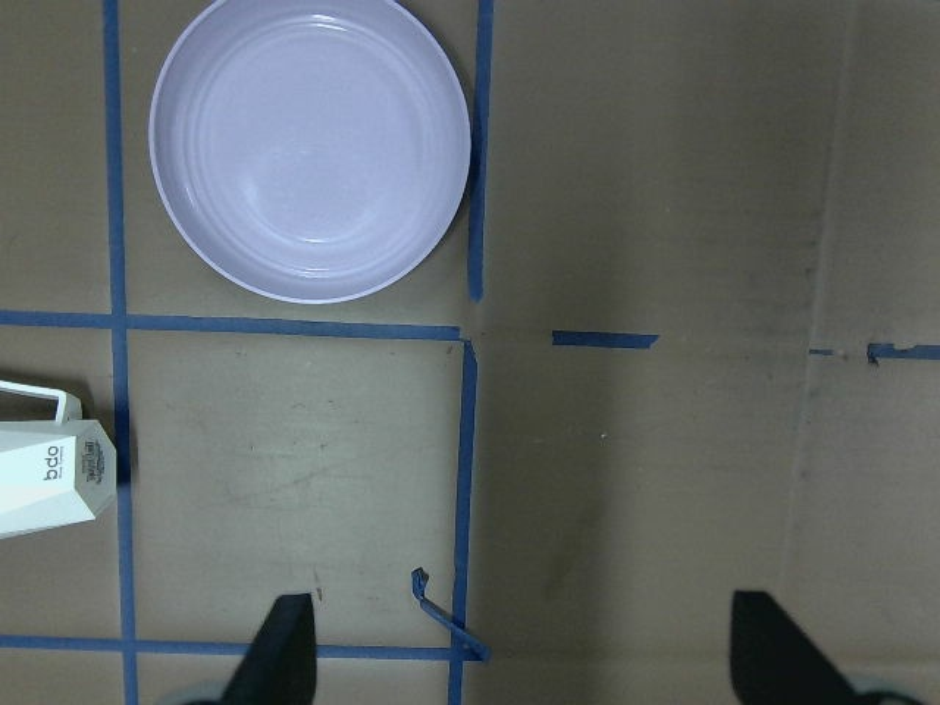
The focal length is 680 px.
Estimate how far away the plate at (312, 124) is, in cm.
42.4
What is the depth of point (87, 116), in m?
0.441
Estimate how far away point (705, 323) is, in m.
0.474
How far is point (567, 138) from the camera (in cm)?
45.2
